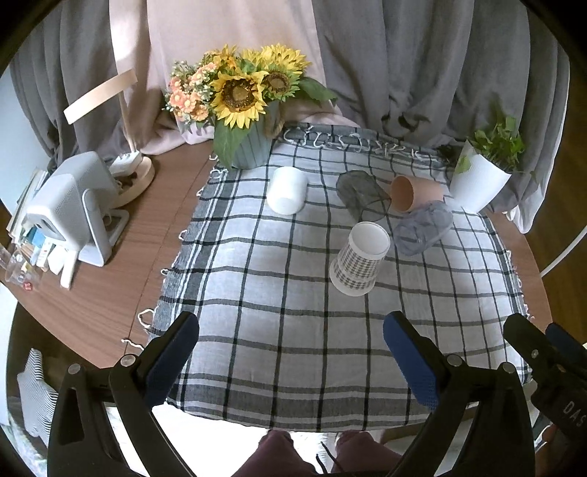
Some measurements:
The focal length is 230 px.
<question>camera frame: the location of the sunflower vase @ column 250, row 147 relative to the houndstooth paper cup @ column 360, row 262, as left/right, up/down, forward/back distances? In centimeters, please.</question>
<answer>Left: 16.6 cm; up: 22.4 cm; forward: 16.1 cm</answer>
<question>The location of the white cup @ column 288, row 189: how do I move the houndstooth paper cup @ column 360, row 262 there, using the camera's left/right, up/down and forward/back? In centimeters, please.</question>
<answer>Left: 8.7 cm; up: 11.3 cm; forward: 9.5 cm</answer>
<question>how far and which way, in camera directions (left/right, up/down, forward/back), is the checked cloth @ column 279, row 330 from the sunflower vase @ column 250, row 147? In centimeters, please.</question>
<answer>Right: 6.8 cm; down: 31.5 cm; back: 13.8 cm</answer>
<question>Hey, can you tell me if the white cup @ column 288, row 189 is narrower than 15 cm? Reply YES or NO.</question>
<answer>YES</answer>
